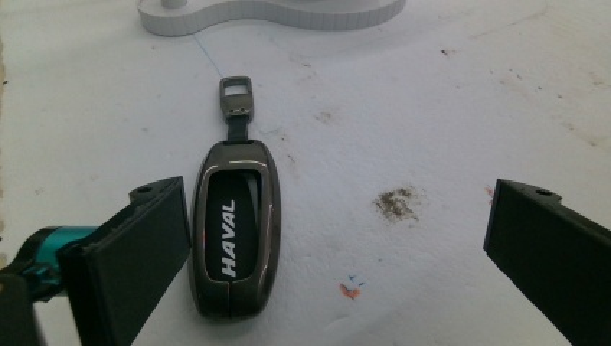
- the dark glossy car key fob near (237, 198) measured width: 4 centimeters
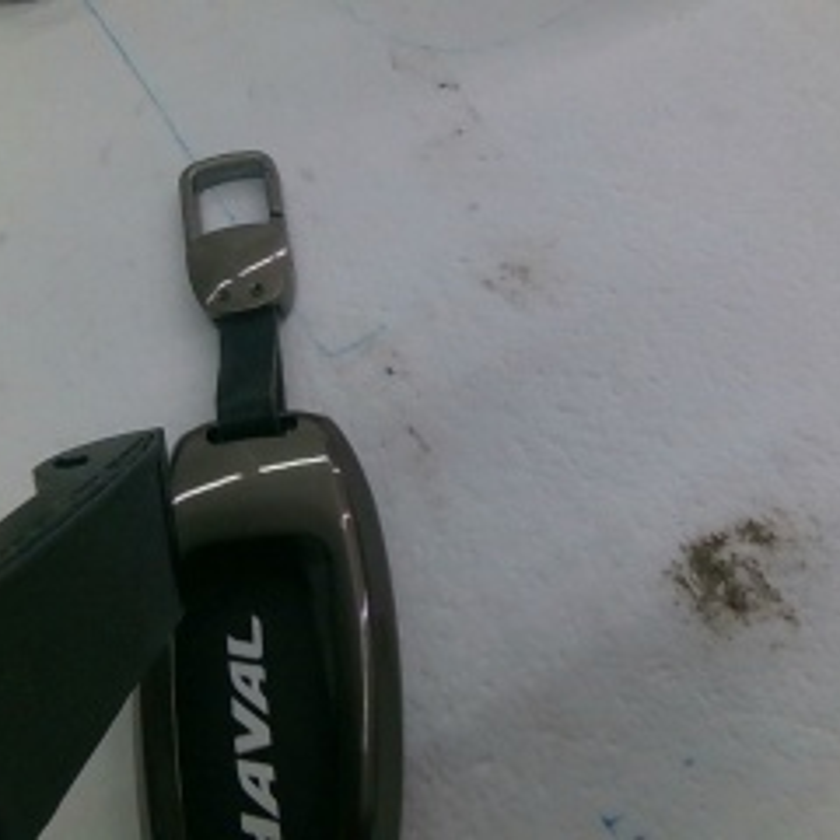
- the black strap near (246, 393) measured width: 1 centimeter
